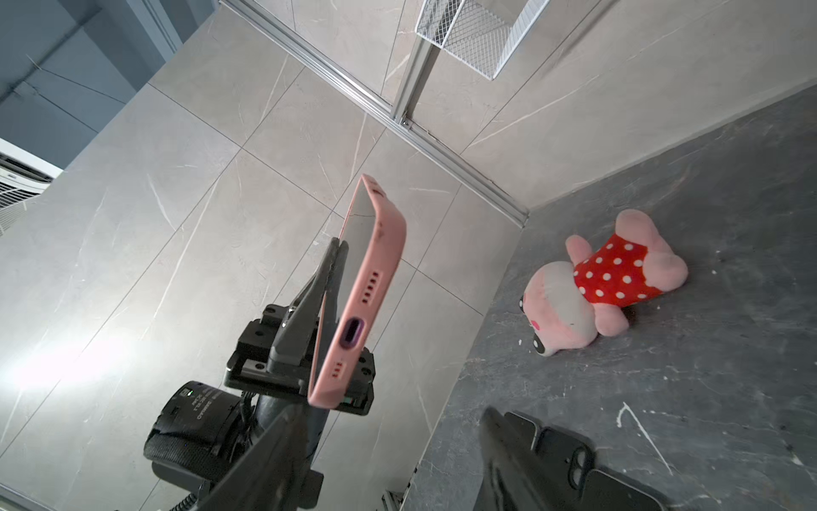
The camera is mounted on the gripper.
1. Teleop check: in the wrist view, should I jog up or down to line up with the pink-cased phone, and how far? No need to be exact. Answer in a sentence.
Aligning the fingers with the pink-cased phone, as seen in the wrist camera, takes a vertical move of 48mm up.
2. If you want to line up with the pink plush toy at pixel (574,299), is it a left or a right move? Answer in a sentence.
The side of the gripper that the pink plush toy is on is the right.
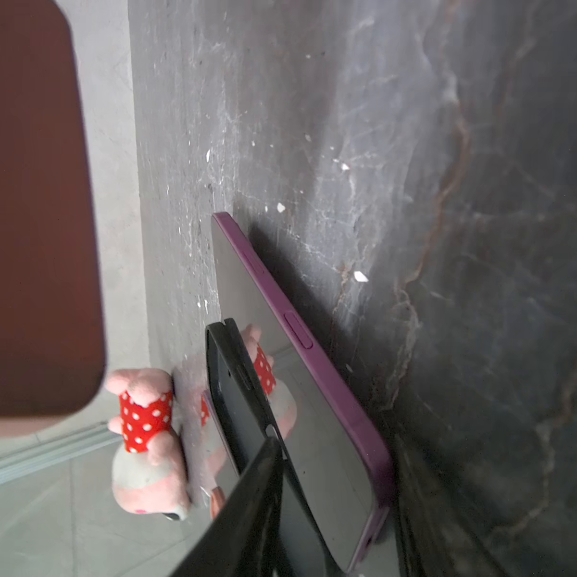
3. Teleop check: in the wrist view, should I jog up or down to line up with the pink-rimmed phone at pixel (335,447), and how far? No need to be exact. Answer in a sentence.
Aligning the fingers with the pink-rimmed phone, as seen in the wrist camera, takes a vertical move of 3mm up.
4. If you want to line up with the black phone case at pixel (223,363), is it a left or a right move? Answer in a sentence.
The side of the gripper that the black phone case at pixel (223,363) is on is the left.
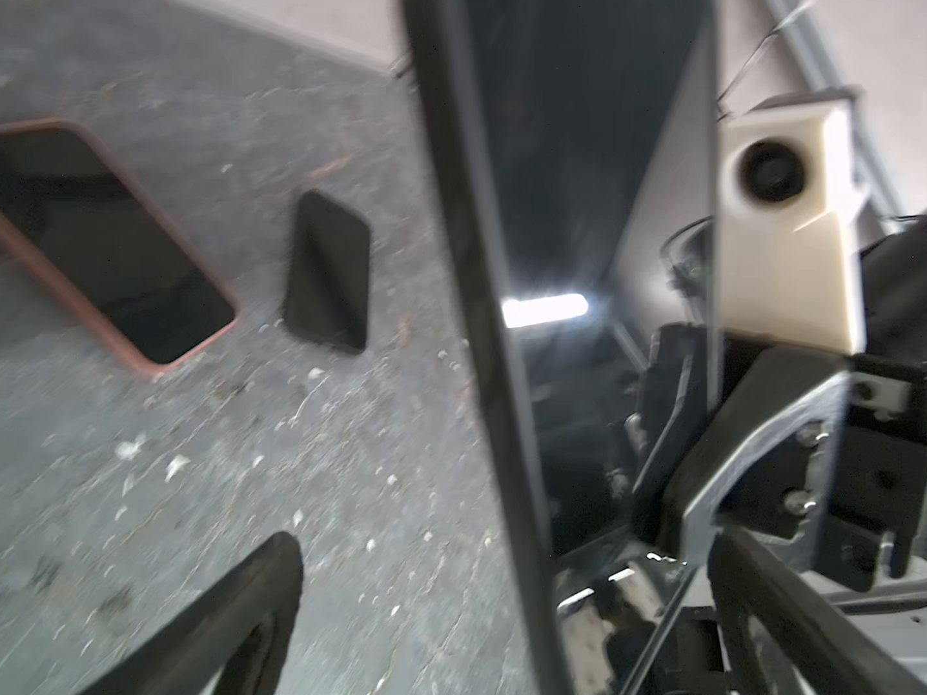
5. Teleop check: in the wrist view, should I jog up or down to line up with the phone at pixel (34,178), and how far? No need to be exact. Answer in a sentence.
Aligning the fingers with the phone at pixel (34,178), as seen in the wrist camera, takes a vertical move of 41mm up.
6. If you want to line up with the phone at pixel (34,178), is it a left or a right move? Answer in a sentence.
The side of the gripper that the phone at pixel (34,178) is on is the left.
